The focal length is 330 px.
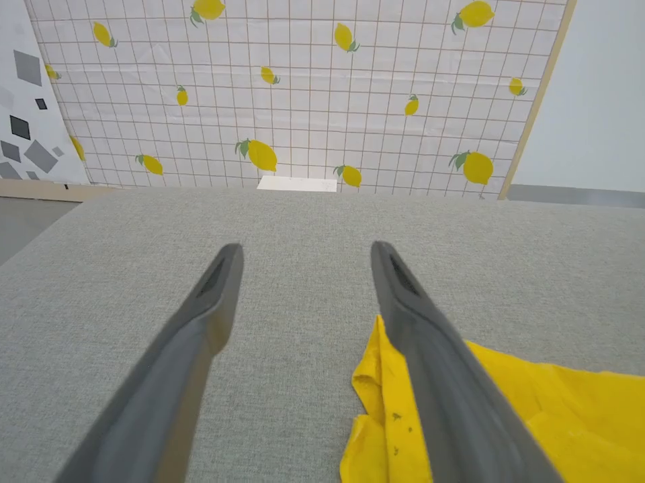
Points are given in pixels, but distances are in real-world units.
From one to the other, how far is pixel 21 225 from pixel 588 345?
132.5 cm

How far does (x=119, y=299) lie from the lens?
253 millimetres

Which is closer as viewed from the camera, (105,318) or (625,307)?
(105,318)

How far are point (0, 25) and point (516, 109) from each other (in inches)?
50.77

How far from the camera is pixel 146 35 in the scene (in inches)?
28.20

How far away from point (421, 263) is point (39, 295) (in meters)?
0.335

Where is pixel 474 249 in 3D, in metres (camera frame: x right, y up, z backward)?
(0.143, -0.008, -0.321)

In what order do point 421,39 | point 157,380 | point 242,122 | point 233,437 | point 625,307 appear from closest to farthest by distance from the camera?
point 157,380 → point 233,437 → point 625,307 → point 421,39 → point 242,122

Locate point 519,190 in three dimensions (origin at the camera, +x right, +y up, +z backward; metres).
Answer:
(0.654, 0.170, -1.125)

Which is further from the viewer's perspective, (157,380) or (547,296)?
(547,296)

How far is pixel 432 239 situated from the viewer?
1.095 ft

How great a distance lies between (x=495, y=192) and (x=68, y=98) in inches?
47.52

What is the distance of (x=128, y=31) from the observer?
710mm

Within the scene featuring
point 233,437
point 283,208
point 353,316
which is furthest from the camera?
point 283,208

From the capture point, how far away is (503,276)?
0.291 m

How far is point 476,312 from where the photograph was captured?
0.256 metres

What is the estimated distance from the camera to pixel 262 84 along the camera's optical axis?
0.782 metres

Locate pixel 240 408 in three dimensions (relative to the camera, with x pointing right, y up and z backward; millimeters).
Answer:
(-48, -99, -191)

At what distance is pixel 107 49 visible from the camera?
0.732m

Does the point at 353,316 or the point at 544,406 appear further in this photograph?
the point at 353,316

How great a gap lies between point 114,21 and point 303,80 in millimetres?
468

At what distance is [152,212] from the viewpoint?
365mm

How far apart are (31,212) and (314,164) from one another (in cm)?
94.7
